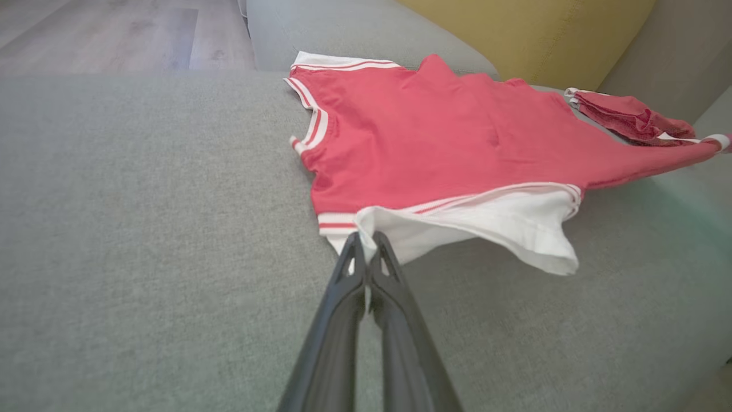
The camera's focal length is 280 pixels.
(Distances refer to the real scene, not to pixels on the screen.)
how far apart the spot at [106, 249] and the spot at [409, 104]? 10.8 inches
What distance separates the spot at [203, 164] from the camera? 7.7 inches
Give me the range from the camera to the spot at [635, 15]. 24.7 inches
